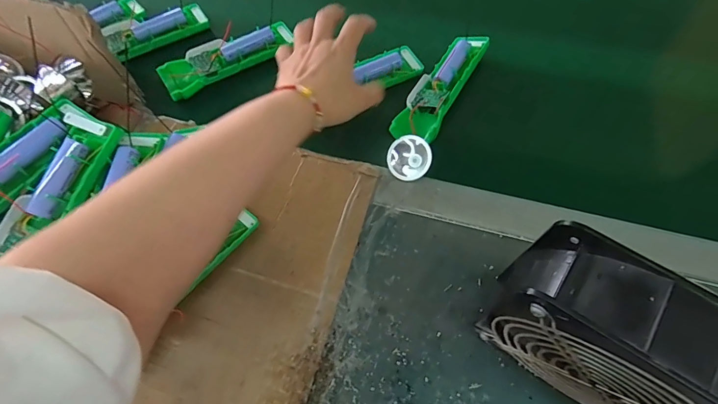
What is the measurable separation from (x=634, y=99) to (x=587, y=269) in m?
0.611

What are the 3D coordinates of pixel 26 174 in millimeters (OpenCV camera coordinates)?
(-269, -22, 318)

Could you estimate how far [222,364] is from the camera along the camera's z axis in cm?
32.9

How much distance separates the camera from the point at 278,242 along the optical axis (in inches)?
14.60

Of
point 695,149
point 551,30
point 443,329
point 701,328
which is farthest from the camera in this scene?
point 551,30

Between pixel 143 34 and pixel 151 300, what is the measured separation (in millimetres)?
396

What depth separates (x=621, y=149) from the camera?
2.267 feet

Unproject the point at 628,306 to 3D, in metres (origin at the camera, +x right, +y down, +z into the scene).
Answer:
(0.138, 0.053, 0.200)

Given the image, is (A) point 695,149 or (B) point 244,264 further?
(A) point 695,149

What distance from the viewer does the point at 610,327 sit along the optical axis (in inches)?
7.81

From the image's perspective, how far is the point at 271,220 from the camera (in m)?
0.380

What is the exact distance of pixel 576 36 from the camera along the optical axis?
73.9cm

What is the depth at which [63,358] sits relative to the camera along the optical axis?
0.476 feet

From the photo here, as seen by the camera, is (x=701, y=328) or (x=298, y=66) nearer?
(x=701, y=328)

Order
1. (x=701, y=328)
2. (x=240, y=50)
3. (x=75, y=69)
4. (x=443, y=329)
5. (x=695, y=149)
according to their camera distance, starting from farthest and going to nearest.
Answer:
(x=695, y=149)
(x=240, y=50)
(x=75, y=69)
(x=443, y=329)
(x=701, y=328)

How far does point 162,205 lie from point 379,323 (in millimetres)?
210

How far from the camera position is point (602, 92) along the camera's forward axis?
0.715 m

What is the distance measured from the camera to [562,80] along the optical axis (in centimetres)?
75.9

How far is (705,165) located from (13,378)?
0.821 meters

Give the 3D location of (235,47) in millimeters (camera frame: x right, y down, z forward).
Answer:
(-142, -178, 453)

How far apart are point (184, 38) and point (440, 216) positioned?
0.390 m

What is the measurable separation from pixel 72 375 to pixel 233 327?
19.8cm
